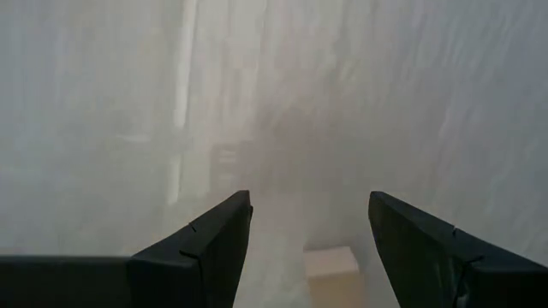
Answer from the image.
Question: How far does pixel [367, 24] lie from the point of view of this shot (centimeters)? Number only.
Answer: 17.3

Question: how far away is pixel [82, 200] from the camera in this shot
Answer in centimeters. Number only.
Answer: 18.1

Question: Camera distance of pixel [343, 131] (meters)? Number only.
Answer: 0.180

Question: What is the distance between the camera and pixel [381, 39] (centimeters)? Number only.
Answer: 17.4

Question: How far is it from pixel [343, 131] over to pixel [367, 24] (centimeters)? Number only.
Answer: 6.8

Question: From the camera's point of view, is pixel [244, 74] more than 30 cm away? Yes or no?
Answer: no

